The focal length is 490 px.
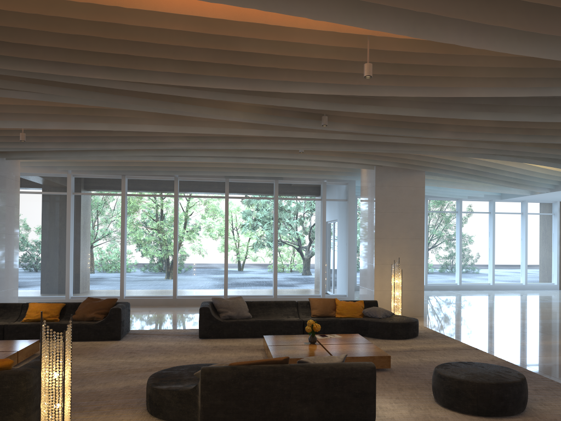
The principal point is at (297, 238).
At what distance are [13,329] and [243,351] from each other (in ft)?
12.9

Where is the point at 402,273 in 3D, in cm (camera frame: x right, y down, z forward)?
(253, 83, 1165)

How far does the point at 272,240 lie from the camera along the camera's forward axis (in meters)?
13.9

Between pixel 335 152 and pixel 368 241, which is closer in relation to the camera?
pixel 335 152

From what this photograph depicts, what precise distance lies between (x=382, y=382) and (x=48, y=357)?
3884 mm

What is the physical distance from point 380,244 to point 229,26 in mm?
7532

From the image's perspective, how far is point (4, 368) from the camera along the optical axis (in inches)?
171

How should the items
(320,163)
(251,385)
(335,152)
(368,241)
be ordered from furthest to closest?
(368,241), (320,163), (335,152), (251,385)

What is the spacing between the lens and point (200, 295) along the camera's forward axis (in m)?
13.5

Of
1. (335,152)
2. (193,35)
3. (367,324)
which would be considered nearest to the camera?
(193,35)

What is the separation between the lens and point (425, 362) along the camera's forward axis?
7.15 metres

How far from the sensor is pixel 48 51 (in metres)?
4.96

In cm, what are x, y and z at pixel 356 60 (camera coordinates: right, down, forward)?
(65, -196, 533)

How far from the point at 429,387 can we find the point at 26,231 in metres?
11.4

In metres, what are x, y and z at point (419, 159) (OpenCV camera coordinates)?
(2.79, -1.81, 11.12)

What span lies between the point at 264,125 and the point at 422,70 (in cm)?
309

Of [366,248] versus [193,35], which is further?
[366,248]

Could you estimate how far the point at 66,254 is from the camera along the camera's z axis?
1280 centimetres

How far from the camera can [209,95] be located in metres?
5.96

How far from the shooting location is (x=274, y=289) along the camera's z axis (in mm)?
13630

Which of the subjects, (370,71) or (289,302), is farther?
(289,302)

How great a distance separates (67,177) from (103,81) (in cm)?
824

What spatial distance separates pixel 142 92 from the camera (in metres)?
6.25
